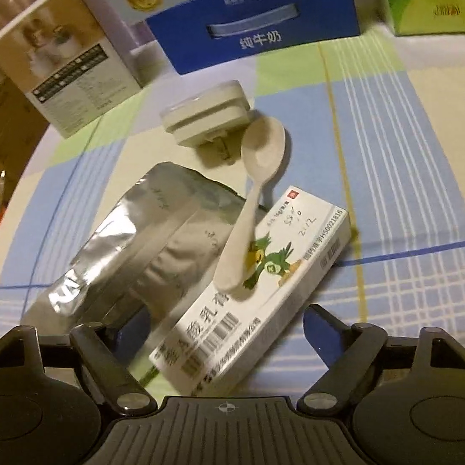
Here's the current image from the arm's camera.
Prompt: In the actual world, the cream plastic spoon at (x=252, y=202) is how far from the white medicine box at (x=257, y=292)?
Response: 56 mm

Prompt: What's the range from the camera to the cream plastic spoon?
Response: 183 mm

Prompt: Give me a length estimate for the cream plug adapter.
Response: 58 mm

